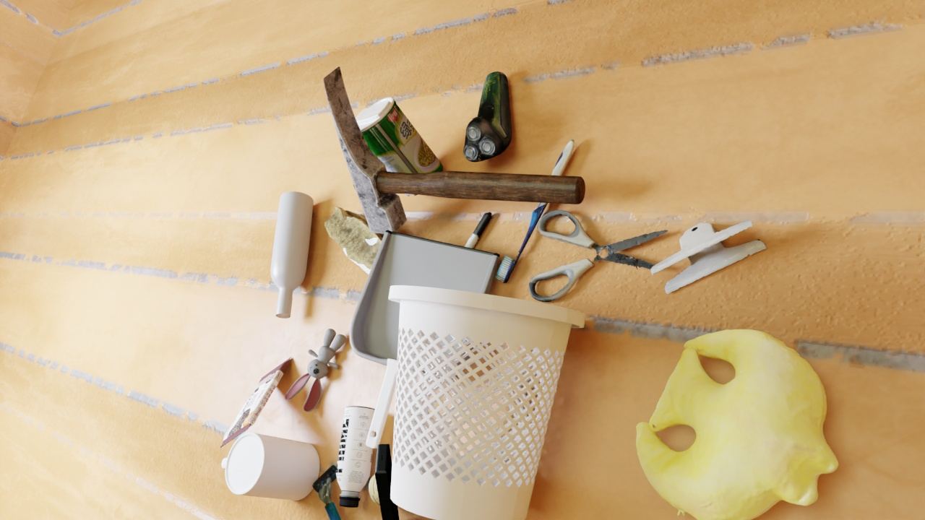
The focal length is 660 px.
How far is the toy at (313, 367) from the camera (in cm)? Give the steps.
Edges: (345, 336), (303, 409)
Real size across the view ≈ 11.5 cm
Size in the image = sqrt((345 - 303)^2 + (409 - 336)^2) = 84 px
Depth = focal length * real size / size in the image = 660 * 11.5 / 84 = 90.4 cm
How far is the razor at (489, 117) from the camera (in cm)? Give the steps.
Edges: (494, 71), (485, 159)
Real size across the view ≈ 11.4 cm
Size in the image = sqrt((494 - 485)^2 + (159 - 71)^2) = 88 px
Depth = focal length * real size / size in the image = 660 * 11.4 / 88 = 85.5 cm
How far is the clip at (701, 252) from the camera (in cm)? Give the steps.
Edges: (650, 271), (752, 224)
Real size across the view ≈ 10.7 cm
Size in the image = sqrt((752 - 650)^2 + (271 - 224)^2) = 112 px
Depth = focal length * real size / size in the image = 660 * 10.7 / 112 = 63.1 cm
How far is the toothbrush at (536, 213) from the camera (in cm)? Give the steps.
Edges: (574, 142), (499, 281)
Real size across the view ≈ 18.5 cm
Size in the image = sqrt((574 - 499)^2 + (281 - 142)^2) = 158 px
Depth = focal length * real size / size in the image = 660 * 18.5 / 158 = 77.3 cm
